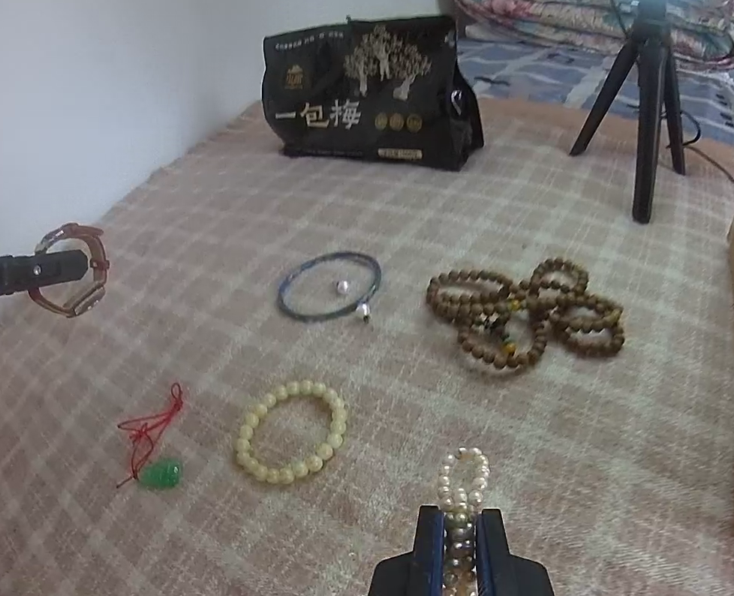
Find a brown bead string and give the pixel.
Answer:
(525, 317)

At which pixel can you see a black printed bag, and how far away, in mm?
(363, 94), 440 mm

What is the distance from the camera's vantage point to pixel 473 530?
0.347 ft

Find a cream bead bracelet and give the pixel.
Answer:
[292, 430]

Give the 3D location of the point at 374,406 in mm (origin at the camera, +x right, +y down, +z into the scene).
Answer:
(4, 55, 233)

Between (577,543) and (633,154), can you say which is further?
(633,154)

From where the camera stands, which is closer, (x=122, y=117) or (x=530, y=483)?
(x=530, y=483)

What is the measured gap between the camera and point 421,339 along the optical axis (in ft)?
0.854

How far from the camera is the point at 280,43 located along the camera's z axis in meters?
0.458

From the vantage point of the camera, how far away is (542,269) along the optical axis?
28.5 centimetres

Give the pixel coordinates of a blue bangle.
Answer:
(330, 287)

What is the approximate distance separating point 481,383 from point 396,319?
7.1 cm

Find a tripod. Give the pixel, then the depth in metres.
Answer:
(654, 102), 0.303 metres

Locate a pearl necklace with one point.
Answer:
[464, 477]

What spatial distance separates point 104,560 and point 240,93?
0.695 metres

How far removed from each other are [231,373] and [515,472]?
0.176 m

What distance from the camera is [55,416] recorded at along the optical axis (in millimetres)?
290

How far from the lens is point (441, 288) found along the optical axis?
29.2cm

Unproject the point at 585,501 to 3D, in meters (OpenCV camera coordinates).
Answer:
(0.093, 0.086, 0.168)

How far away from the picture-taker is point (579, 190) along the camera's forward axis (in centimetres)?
36.7

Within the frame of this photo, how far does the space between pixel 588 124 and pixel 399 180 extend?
0.650 feet

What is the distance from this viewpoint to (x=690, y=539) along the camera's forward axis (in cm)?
14.1
